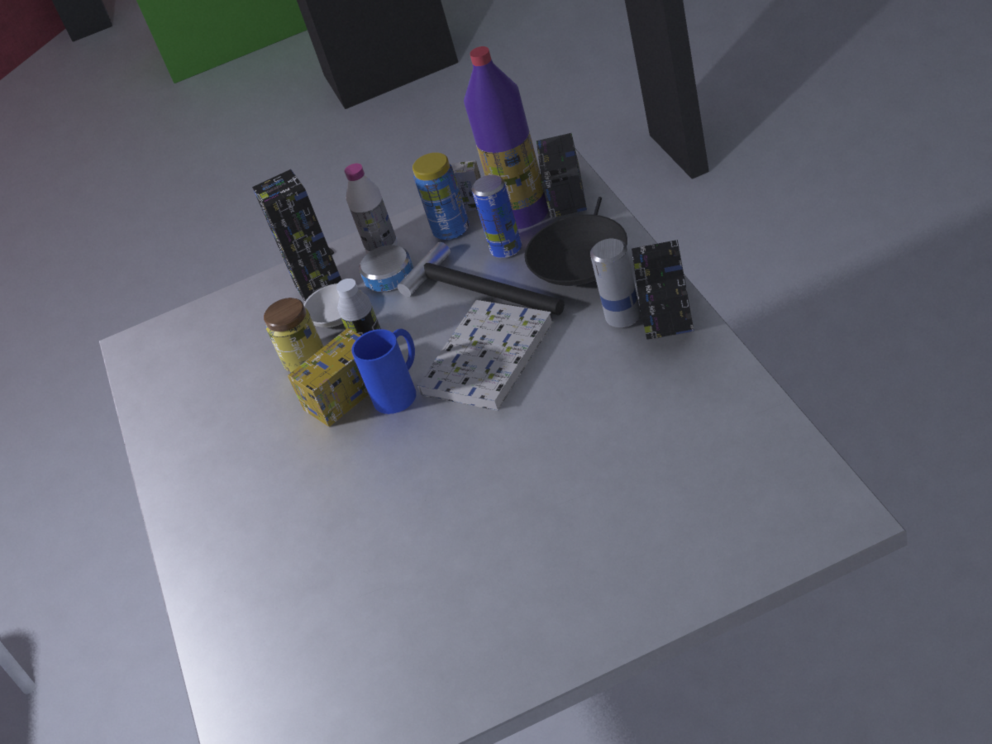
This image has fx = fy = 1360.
Q: Say the depth of the can at (385, 268). Use meters. Just the number.
A: 2.20
Q: From where the camera stands, is the spot at pixel (178, 205) or the spot at pixel (293, 341) closer?
A: spot at pixel (293, 341)
Q: In this picture, how far from the camera is the box at (330, 380)? Use meters. Just the number.
A: 1.98
Q: Check which of the spot at pixel (986, 273) and the book at (485, 355) is farther from the camera.
A: spot at pixel (986, 273)
Q: The mug at (386, 369) and the spot at pixel (300, 690): which is further from the camera?
A: mug at (386, 369)
Q: How far away from the viewer does the spot at pixel (612, 627) sit? Use meters. Just the number.
A: 1.64
